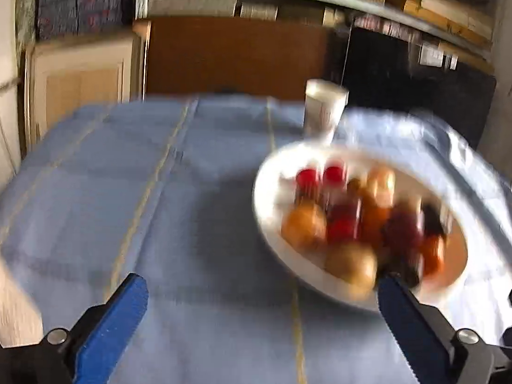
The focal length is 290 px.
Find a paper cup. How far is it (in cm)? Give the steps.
Pixel: (324, 112)
Endpoints: (304, 108), (342, 115)
Apparent size = sqrt((342 - 304)^2 + (115 - 108)^2) = 39 px
True size ≈ 6.3 cm
Distance from the camera = focal length * true size / apparent size = 290 * 6.3 / 39 = 46.8 cm
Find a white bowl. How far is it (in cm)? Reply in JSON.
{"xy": [266, 216], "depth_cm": 26.5}
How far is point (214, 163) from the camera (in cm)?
38.1
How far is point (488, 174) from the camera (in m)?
0.471
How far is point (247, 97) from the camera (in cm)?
122.7
